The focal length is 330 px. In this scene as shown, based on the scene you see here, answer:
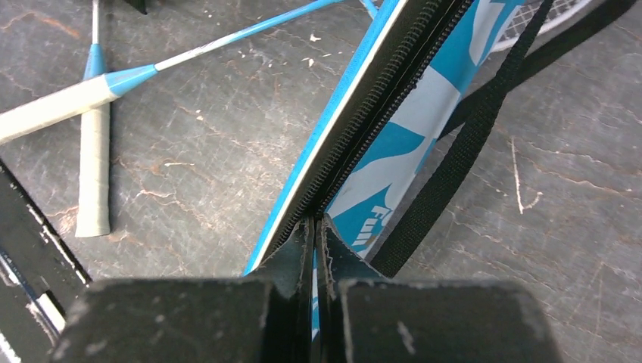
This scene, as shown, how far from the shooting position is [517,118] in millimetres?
292

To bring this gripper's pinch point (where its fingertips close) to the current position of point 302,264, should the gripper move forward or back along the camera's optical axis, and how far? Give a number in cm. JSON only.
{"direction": "back", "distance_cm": 6.1}

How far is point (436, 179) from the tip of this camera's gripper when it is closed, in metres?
0.183

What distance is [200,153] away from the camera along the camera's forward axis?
0.341 m

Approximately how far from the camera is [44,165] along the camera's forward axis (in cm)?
37.1

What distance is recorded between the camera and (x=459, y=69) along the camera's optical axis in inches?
6.39

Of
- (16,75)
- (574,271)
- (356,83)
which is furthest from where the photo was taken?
(16,75)

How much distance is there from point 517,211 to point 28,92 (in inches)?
21.29

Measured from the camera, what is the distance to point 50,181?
369mm

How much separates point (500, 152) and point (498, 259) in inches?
3.76

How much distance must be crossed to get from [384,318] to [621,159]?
353 mm

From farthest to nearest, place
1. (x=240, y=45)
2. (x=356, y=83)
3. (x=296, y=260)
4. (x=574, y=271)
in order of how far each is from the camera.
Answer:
(x=240, y=45), (x=574, y=271), (x=356, y=83), (x=296, y=260)

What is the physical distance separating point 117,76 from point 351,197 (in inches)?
11.08

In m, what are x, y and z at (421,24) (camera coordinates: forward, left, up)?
(0.110, -0.035, 0.054)

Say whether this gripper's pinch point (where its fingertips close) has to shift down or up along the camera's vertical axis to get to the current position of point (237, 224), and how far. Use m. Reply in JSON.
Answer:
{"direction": "down", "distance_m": 0.025}

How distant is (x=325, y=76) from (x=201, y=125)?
0.455 ft

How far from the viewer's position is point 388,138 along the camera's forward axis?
0.151 metres

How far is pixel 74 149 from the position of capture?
1.201 feet

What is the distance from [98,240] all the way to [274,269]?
14.10 inches

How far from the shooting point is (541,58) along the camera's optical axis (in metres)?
0.291

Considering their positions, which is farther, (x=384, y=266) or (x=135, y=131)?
(x=135, y=131)

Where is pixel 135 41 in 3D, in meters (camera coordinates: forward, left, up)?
(0.361, 0.205, 0.156)

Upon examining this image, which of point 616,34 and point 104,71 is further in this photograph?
point 104,71

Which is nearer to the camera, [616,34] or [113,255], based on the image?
[616,34]

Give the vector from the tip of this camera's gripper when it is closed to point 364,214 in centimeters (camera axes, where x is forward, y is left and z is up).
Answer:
(3.4, -2.7, -0.1)

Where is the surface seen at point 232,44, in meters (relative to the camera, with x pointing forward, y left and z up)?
(0.342, 0.091, 0.145)

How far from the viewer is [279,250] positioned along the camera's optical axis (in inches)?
3.88
